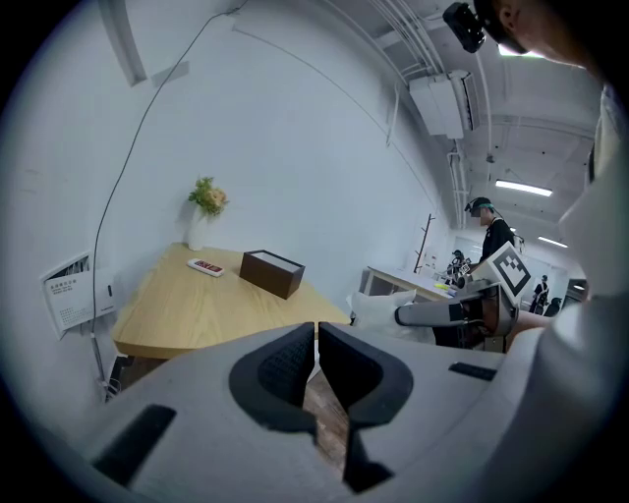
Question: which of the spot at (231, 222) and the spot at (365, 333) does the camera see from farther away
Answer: The spot at (231, 222)

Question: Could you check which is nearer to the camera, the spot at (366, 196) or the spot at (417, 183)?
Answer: The spot at (366, 196)

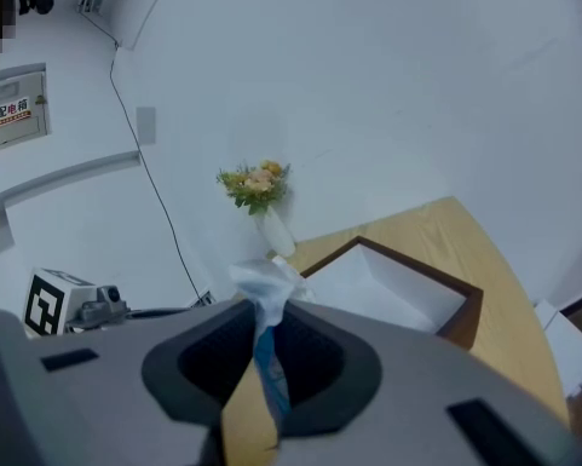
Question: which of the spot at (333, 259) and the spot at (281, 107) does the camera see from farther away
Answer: The spot at (281, 107)

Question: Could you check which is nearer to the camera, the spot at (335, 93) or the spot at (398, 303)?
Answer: The spot at (398, 303)

